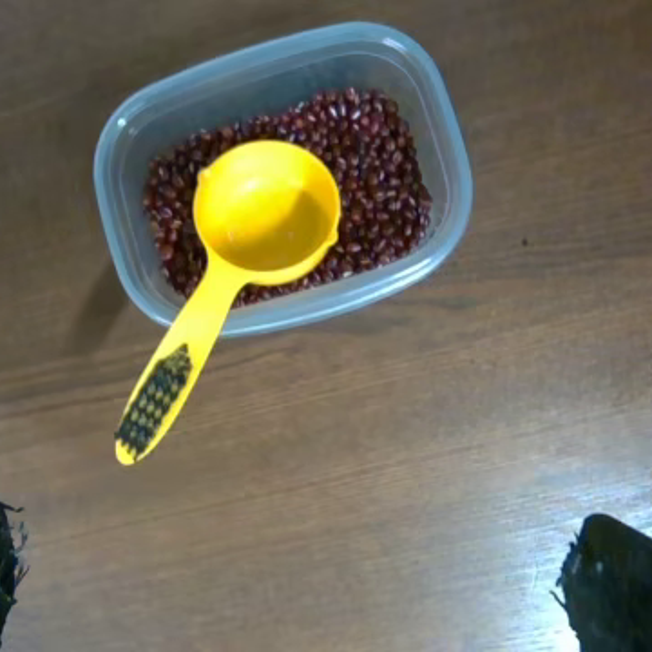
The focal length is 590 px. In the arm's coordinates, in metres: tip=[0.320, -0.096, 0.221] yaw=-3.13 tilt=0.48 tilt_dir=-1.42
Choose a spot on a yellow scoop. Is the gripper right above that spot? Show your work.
Yellow scoop: at (268, 191)
Spot straight below the gripper: (329, 409)
Error right in the image: about -0.027 m
Error up in the image: about 0.106 m
Image right, in the arm's axes = (cos(yaw), sin(yaw)) = (cos(-3.13), sin(-3.13)) = (-1.000, -0.012)
Image up, in the arm's axes = (-sin(yaw), cos(yaw)) = (0.012, -1.000)
Move = error right * image right + error up * image up = -0.027 * (-1.000, -0.012) + 0.106 * (0.012, -1.000) = (0.028, -0.106) m
Goal = tip + move = (0.320, -0.096) + (0.028, -0.106) = (0.348, -0.202) m
Length of the move = sqrt(0.028^2 + (-0.106)^2) = 0.110 m
Lined up (within 0.02 m)? 0.110 >= 0.02, so no
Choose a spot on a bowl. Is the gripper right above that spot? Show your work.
Bowl: at (252, 82)
Spot straight below the gripper: (329, 409)
Error right in the image: about -0.034 m
Error up in the image: about 0.155 m
Image right, in the arm's axes = (cos(yaw), sin(yaw)) = (cos(-3.13), sin(-3.13)) = (-1.000, -0.012)
Image up, in the arm's axes = (-sin(yaw), cos(yaw)) = (0.012, -1.000)
Move = error right * image right + error up * image up = -0.034 * (-1.000, -0.012) + 0.155 * (0.012, -1.000) = (0.036, -0.155) m
Goal = tip + move = (0.320, -0.096) + (0.036, -0.155) = (0.356, -0.251) m
Length of the move = sqrt(0.036^2 + (-0.155)^2) = 0.159 m
Lined up (within 0.02 m)? 0.159 >= 0.02, so no
